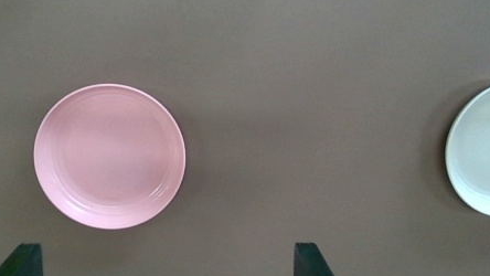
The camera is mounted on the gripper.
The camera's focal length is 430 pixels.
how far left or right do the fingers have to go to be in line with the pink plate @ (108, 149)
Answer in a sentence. To be in line with the pink plate @ (108, 149), the fingertips should slide 11.0 cm left.
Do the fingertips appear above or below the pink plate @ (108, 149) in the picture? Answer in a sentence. The fingertips appear below the pink plate @ (108, 149) in the picture.
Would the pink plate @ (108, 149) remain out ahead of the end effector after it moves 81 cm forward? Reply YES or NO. NO.
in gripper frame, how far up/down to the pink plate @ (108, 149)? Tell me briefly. Move 5.5 cm down.
